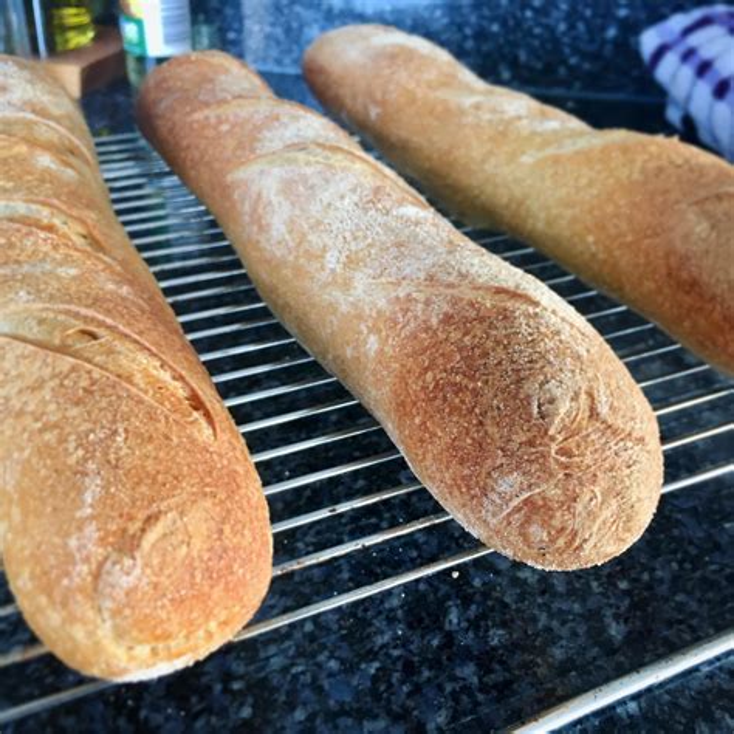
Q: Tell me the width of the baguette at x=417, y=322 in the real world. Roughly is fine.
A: around 7 centimetres
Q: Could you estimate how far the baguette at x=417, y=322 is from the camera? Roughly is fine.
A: around 51 centimetres
